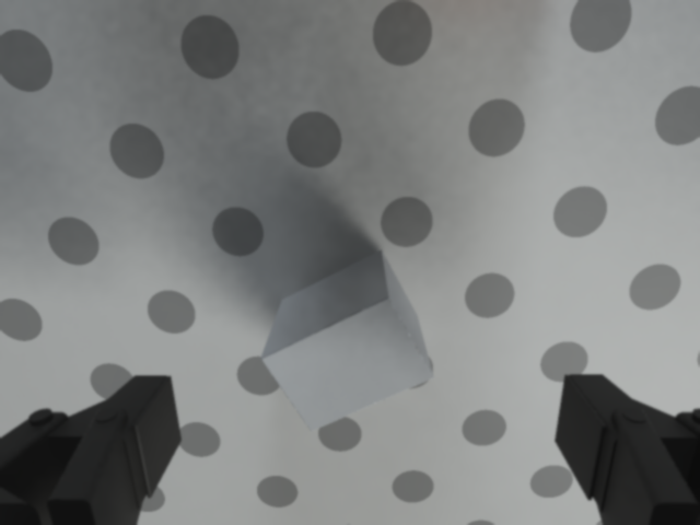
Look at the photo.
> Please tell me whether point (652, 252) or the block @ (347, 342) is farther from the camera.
point (652, 252)
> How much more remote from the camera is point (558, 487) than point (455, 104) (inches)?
about 2.0 inches
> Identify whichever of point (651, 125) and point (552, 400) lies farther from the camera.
point (552, 400)
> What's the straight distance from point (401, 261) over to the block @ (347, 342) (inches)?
about 1.8 inches
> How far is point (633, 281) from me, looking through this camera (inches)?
about 6.5 inches
